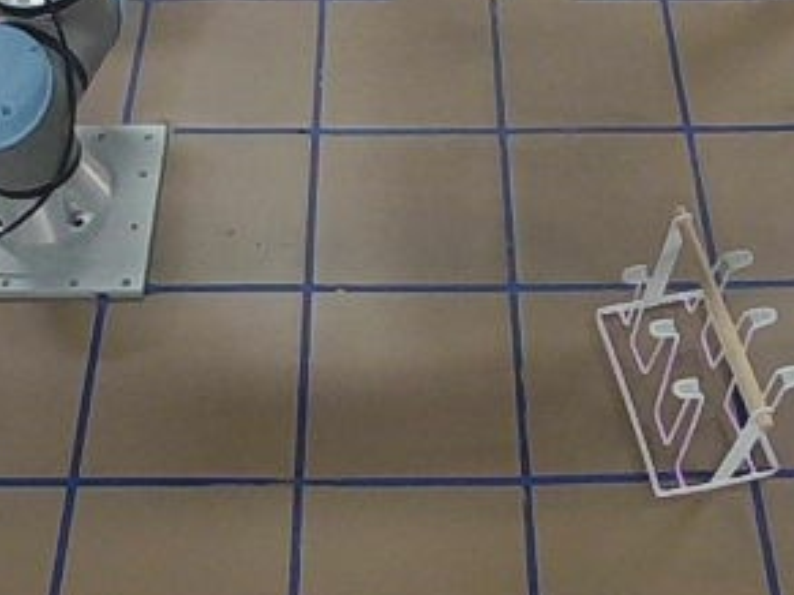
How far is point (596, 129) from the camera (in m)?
1.300
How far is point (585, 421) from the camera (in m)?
1.095
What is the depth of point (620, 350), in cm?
112.8
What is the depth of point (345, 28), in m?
1.392
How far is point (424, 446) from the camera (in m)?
1.085
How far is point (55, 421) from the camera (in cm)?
109.9
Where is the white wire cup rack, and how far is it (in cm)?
(683, 353), 113.6 cm
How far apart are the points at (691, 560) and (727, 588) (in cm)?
4.2
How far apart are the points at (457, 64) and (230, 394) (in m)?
0.558
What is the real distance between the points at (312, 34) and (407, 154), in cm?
25.2
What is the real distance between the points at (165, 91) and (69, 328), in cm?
37.0
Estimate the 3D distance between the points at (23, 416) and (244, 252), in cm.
31.3
